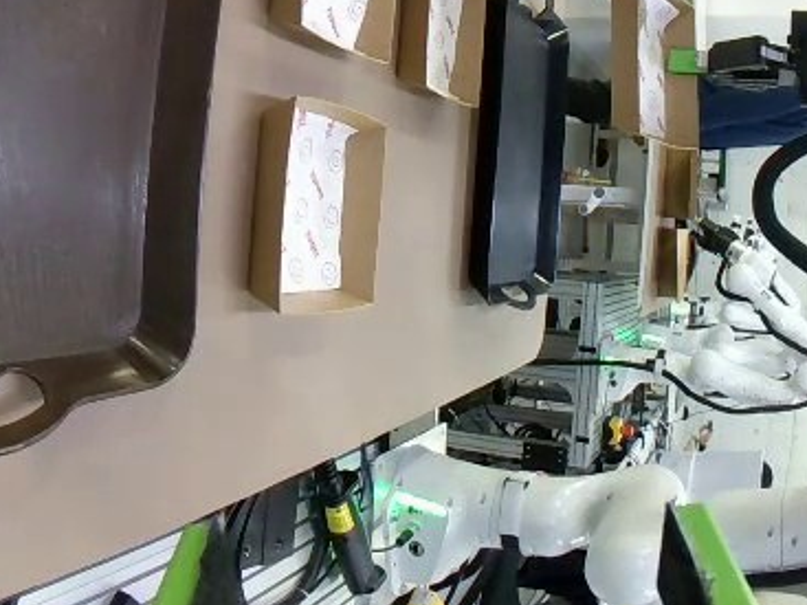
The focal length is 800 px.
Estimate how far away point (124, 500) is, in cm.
41.4
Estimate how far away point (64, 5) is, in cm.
34.3
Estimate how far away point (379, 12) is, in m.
0.62
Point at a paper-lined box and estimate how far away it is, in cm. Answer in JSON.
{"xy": [319, 174], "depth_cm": 59.4}
